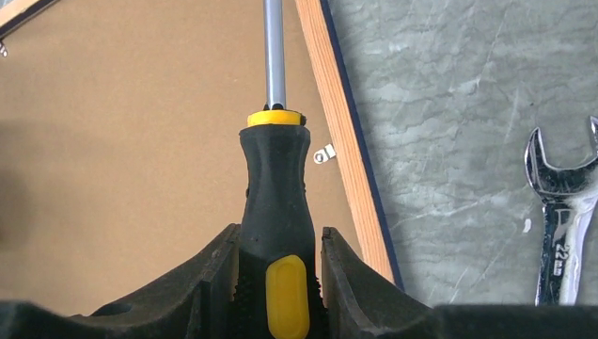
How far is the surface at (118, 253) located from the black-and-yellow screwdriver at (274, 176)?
26.9 cm
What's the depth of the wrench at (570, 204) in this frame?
20.9 cm
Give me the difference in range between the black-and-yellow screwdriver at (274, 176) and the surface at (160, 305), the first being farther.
4.5 cm
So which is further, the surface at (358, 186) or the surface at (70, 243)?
The surface at (70, 243)
